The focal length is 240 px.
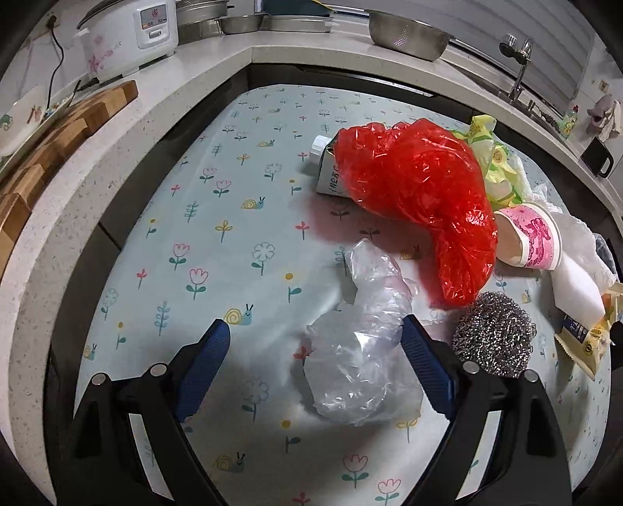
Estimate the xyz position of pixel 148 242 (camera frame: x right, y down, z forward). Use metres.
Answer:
(-0.140, -0.009, 0.170)

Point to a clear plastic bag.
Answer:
[363, 350]

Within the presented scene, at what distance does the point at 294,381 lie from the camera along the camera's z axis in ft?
0.410

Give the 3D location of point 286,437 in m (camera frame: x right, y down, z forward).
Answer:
(-0.015, 0.104, 0.106)

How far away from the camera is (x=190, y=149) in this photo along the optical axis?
0.799 ft

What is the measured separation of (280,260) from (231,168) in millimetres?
122

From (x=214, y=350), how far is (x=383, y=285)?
0.091 m

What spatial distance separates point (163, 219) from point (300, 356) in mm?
164

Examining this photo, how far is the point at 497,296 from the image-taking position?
0.130 metres

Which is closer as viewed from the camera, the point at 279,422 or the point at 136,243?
the point at 279,422

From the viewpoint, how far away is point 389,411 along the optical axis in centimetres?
11.5

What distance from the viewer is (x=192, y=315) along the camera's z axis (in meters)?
0.141

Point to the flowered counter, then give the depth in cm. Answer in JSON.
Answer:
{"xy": [218, 218], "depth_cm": 18.7}

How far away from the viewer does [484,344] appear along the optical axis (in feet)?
0.362

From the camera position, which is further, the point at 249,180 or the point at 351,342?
the point at 249,180

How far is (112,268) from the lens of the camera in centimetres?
15.5

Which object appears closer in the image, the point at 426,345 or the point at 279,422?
the point at 426,345

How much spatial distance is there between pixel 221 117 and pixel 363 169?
10.69 inches

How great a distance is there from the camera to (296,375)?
12.7cm
